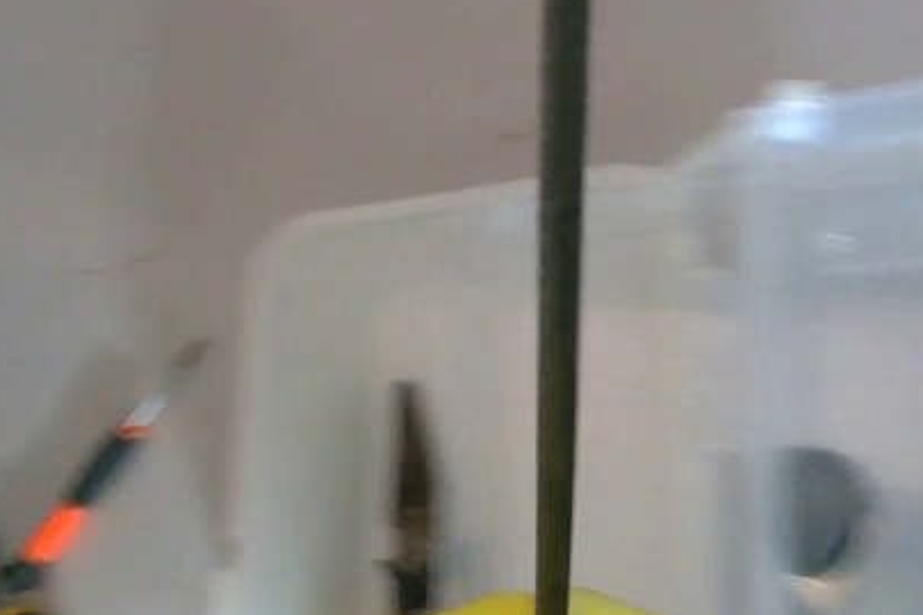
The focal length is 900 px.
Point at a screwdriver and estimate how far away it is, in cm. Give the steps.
Position in the image: (121, 443)
Opposite edges: (10, 589), (203, 339)
Apparent span = √((203 − 10)² + (589 − 339)²) = 316 px
Actual span ≈ 15.0 cm
Depth = focal length × actual span ÷ apparent span = 900 × 15.0 ÷ 316 = 42.7 cm
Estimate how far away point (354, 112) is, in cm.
40.2
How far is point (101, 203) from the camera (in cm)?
45.7
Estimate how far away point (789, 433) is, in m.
0.293
